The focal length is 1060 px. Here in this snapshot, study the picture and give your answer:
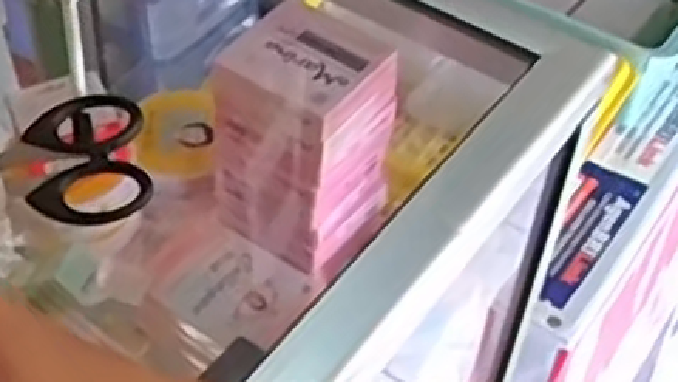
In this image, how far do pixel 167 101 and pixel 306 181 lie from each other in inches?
6.28

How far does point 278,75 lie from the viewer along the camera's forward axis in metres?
0.570

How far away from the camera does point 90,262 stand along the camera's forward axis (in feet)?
2.035

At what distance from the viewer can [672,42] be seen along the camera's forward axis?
0.791 meters

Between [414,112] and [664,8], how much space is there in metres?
0.237

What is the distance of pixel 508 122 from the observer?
557 millimetres

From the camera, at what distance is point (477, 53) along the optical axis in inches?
21.14

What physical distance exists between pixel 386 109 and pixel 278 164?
0.237 feet

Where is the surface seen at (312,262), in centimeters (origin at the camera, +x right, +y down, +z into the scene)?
(-1.6, 4.3, 63.8)

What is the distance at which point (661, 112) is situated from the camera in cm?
85.0

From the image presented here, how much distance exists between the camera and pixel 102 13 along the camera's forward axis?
2.482 feet

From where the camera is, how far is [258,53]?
578 millimetres

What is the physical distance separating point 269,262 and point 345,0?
0.173 meters

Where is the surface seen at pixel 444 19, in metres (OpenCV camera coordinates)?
(0.053, -0.087, 0.536)

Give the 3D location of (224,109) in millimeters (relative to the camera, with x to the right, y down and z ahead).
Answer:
(-65, -47, 603)

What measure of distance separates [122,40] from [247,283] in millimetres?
236

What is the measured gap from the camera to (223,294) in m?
0.627
